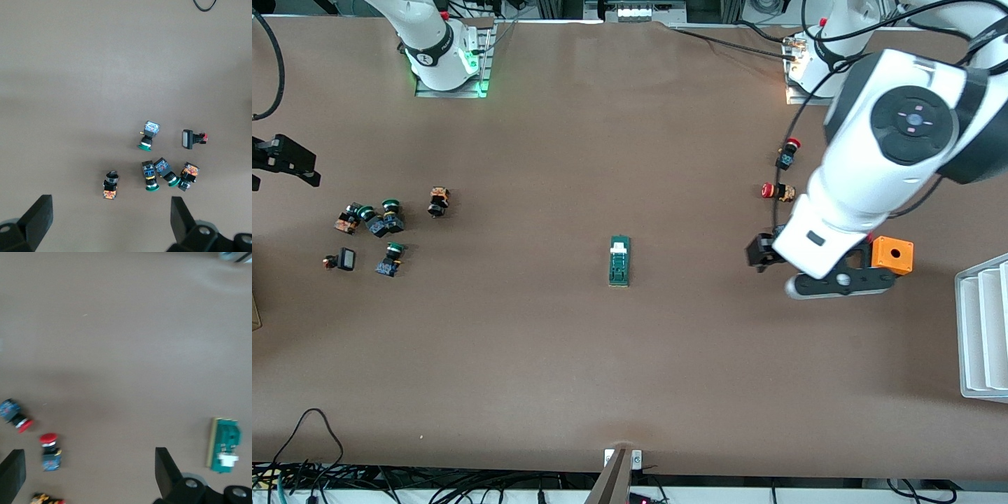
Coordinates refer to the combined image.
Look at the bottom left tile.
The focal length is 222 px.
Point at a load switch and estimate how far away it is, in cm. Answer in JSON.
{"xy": [223, 443], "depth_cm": 47.8}
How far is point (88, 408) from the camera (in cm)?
51.4
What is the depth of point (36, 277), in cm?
49.2
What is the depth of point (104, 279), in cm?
49.1
